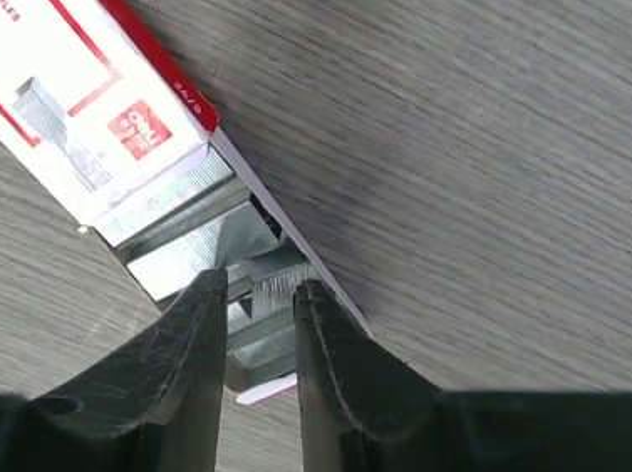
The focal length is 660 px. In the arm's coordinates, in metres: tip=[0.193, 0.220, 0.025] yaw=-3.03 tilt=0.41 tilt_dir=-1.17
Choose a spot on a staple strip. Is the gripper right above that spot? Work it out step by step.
Staple strip: pixel (265, 283)
Going straight down, the gripper lands at: (260, 282)
Gap right in the image ≈ 0.002 m
Gap up in the image ≈ -0.001 m
Image right, in the arm's axes = (cos(yaw), sin(yaw)) = (cos(-3.03), sin(-3.03)) = (-0.994, -0.111)
Image up, in the arm's axes = (-sin(yaw), cos(yaw)) = (0.111, -0.994)
Move = gap right · image right + gap up · image up = 0.002 · (-0.994, -0.111) + (-0.001) · (0.111, -0.994) = (-0.002, 0.001) m
New position = tip + move = (0.193, 0.220) + (-0.002, 0.001) = (0.191, 0.221) m
Distance to move = √((-0.002)² + 0.001²) = 0.002 m
Lined up (within 0.02 m)? 0.002 < 0.02, so yes
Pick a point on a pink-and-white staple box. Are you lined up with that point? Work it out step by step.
Pink-and-white staple box: pixel (25, 44)
Going straight down, the gripper lands at: (260, 282)
Gap right in the image ≈ -0.045 m
Gap up in the image ≈ 0.054 m
Image right, in the arm's axes = (cos(yaw), sin(yaw)) = (cos(-3.03), sin(-3.03)) = (-0.994, -0.111)
Image up, in the arm's axes = (-sin(yaw), cos(yaw)) = (0.111, -0.994)
Move = gap right · image right + gap up · image up = -0.045 · (-0.994, -0.111) + 0.054 · (0.111, -0.994) = (0.051, -0.049) m
New position = tip + move = (0.193, 0.220) + (0.051, -0.049) = (0.244, 0.171) m
Distance to move = √(0.051² + (-0.049)²) = 0.071 m
Lined up (within 0.02 m)? 0.071 ≥ 0.02, so no
